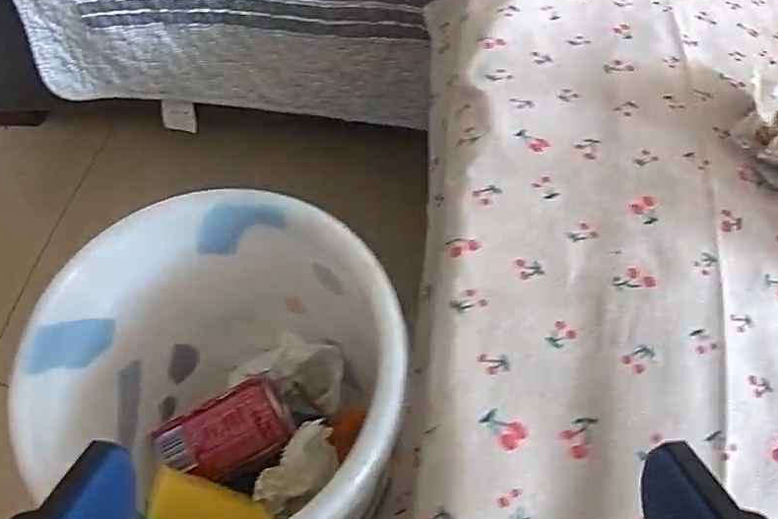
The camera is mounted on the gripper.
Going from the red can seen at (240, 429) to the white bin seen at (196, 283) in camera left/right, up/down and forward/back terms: 2.1 cm to the left, 8.8 cm up and 1.3 cm back.
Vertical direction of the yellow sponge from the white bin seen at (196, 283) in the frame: down
